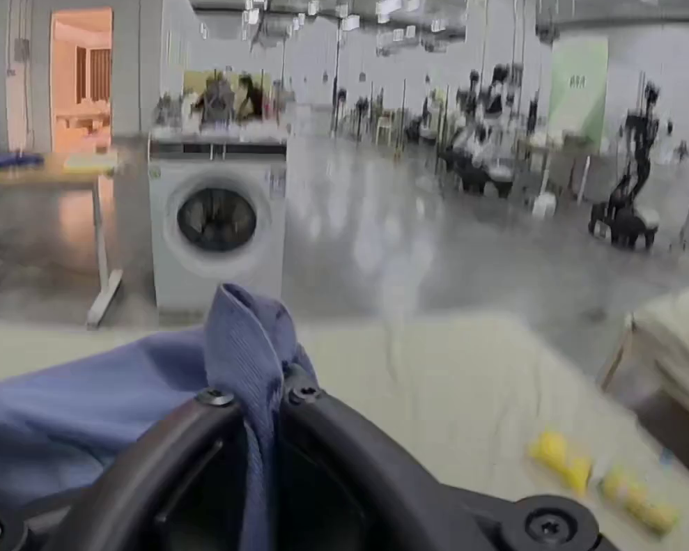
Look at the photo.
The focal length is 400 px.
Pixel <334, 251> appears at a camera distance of 2.8 meters.
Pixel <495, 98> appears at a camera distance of 4.1 meters.
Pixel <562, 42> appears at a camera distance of 4.3 meters.
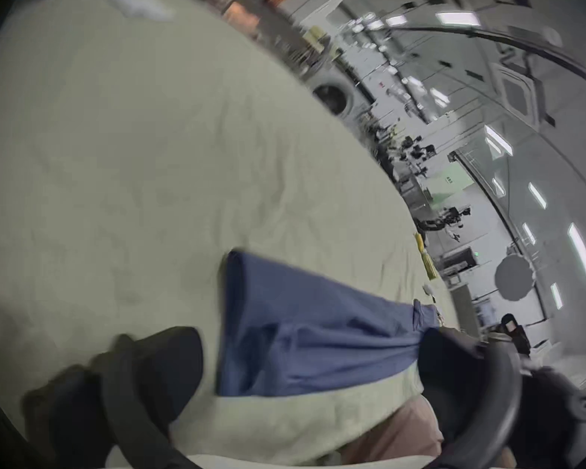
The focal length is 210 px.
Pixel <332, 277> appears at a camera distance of 0.3 meters.
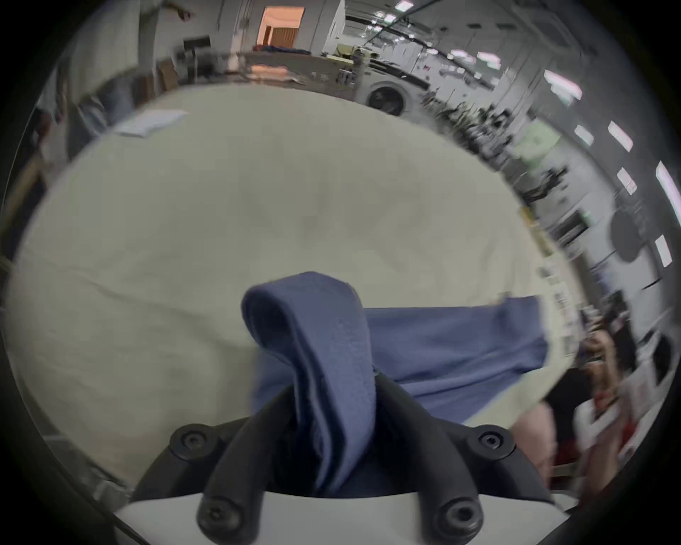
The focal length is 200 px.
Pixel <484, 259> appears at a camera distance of 0.3 meters.
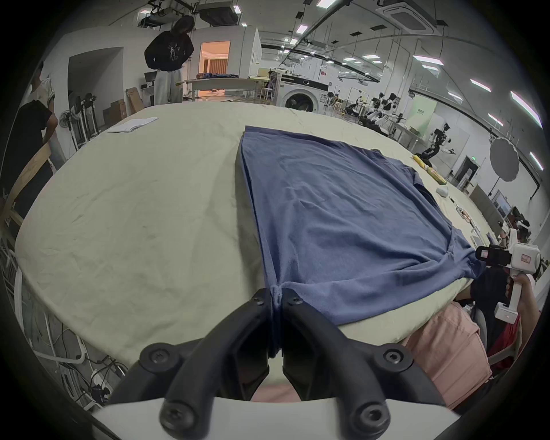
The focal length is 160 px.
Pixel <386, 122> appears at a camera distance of 3.6 meters.
